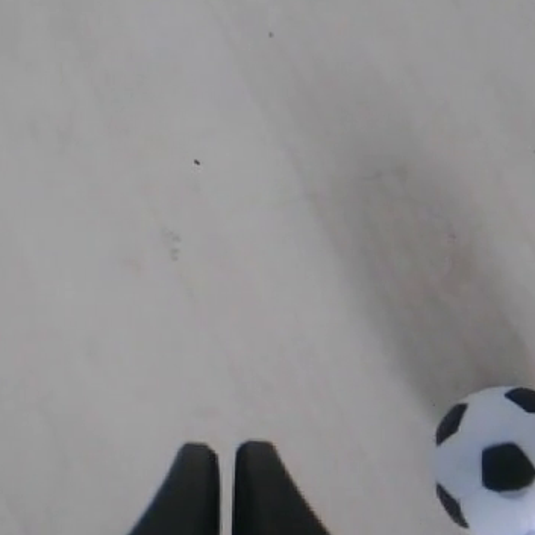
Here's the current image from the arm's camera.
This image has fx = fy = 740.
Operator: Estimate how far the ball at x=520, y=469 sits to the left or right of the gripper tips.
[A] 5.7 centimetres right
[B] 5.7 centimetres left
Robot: A
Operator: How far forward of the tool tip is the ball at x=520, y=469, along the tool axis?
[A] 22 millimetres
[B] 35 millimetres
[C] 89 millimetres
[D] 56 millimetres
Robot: A
